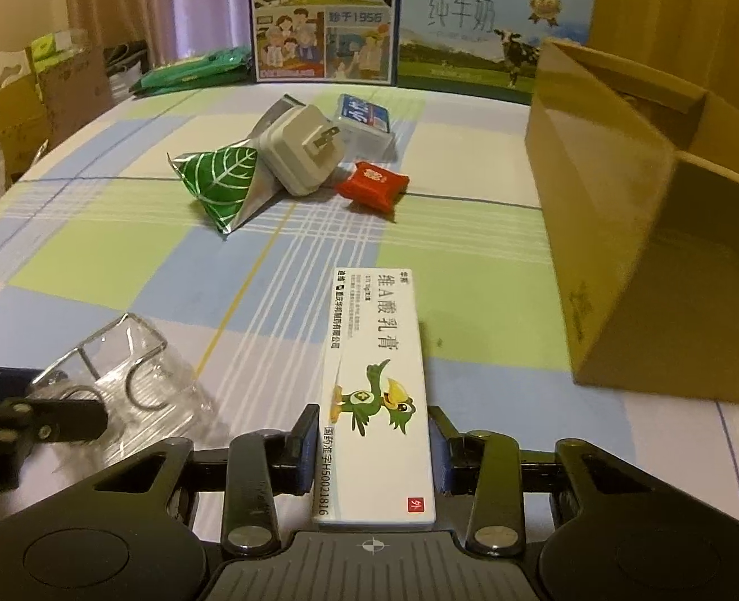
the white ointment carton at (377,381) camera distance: 13.7cm
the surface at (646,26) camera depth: 50.7cm
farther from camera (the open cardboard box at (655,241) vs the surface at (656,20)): The surface at (656,20)
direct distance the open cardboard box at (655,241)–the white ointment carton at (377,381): 12.0cm
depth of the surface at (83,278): 25.5cm
